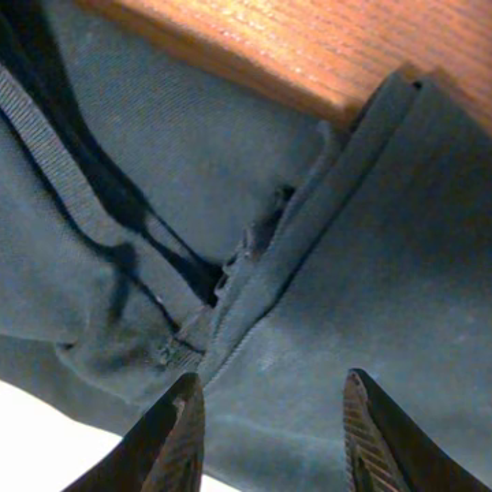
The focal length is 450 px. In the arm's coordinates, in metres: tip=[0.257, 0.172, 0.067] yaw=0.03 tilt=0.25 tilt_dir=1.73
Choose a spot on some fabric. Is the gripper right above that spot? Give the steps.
Fabric: pixel (103, 213)
Going straight down, the gripper lands at: (275, 325)
Gap right in the picture ≈ -0.054 m
Gap up in the picture ≈ 0.036 m
Picture right, in the arm's axes = (cos(yaw), sin(yaw)) = (cos(0.03), sin(0.03)) = (1.000, 0.030)
Picture up, in the arm's axes = (-sin(yaw), cos(yaw)) = (-0.030, 1.000)
Move = gap right × picture right + gap up × picture up = -0.054 × (1.000, 0.030) + 0.036 × (-0.030, 1.000) = (-0.055, 0.034) m
Goal = tip + move = (0.257, 0.172) + (-0.055, 0.034) = (0.202, 0.206) m
Distance to move = √((-0.055)² + 0.034²) = 0.065 m
Lined up (within 0.02 m)? 0.065 ≥ 0.02, so no
